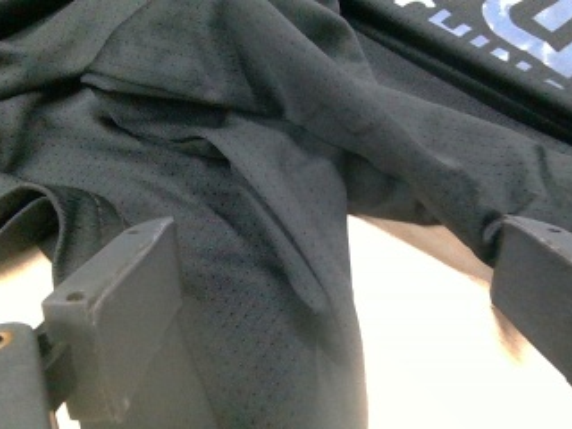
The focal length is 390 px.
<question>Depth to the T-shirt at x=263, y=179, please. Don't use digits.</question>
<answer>ten centimetres</answer>
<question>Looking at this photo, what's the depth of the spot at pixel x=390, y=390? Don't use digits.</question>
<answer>eleven centimetres</answer>
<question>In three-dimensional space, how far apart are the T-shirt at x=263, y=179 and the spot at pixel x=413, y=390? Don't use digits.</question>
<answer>seven centimetres</answer>
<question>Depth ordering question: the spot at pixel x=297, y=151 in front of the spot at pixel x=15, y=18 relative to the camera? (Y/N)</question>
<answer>Y</answer>
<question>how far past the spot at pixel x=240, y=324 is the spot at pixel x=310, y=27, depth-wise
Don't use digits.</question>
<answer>three centimetres</answer>
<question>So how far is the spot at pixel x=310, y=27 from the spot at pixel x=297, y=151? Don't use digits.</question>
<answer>four centimetres</answer>
